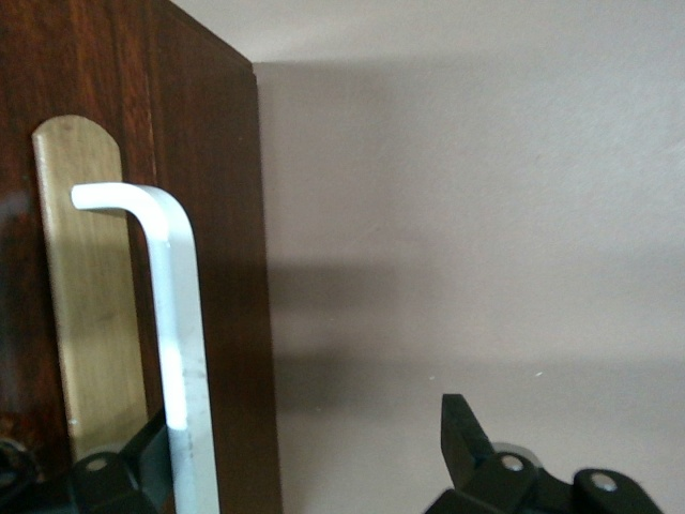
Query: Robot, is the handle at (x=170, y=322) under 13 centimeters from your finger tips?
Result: Yep.
